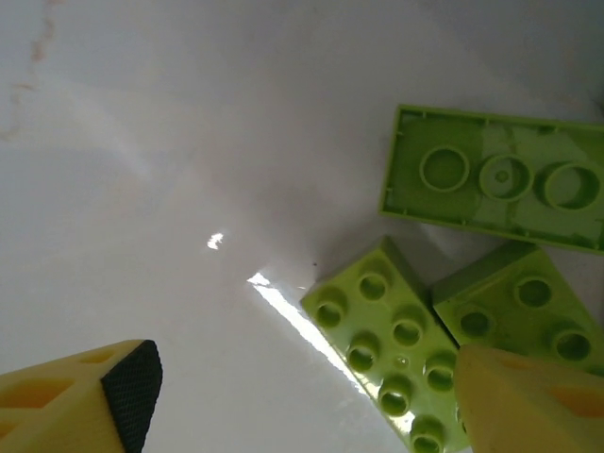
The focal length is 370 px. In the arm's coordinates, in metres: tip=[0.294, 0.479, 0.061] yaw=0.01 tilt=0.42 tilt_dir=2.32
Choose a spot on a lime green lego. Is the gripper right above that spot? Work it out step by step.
Lime green lego: at (370, 310)
Spot straight below the gripper: (325, 325)
Error right in the image ≈ 0.013 m
Error up in the image ≈ 0.006 m
Image right, in the arm's axes = (cos(yaw), sin(yaw)) = (cos(0.01), sin(0.01)) = (1.000, 0.010)
Image up, in the arm's axes = (-sin(yaw), cos(yaw)) = (-0.010, 1.000)
Move = error right * image right + error up * image up = 0.013 * (1.000, 0.010) + 0.006 * (-0.010, 1.000) = (0.013, 0.006) m
New position = tip + move = (0.294, 0.479) + (0.013, 0.006) = (0.307, 0.485) m
Distance to move = sqrt(0.013^2 + 0.006^2) = 0.014 m
Lined up (within 0.02 m)? 0.014 < 0.02, so yes
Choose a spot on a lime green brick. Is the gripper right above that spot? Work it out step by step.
Lime green brick: at (511, 301)
Spot straight below the gripper: (325, 325)
Error right in the image ≈ 0.050 m
Error up in the image ≈ 0.013 m
Image right, in the arm's axes = (cos(yaw), sin(yaw)) = (cos(0.01), sin(0.01)) = (1.000, 0.010)
Image up, in the arm's axes = (-sin(yaw), cos(yaw)) = (-0.010, 1.000)
Move = error right * image right + error up * image up = 0.050 * (1.000, 0.010) + 0.013 * (-0.010, 1.000) = (0.050, 0.013) m
New position = tip + move = (0.294, 0.479) + (0.050, 0.013) = (0.344, 0.492) m
Distance to move = sqrt(0.050^2 + 0.013^2) = 0.052 m
Lined up (within 0.02 m)? 0.052 >= 0.02, so no
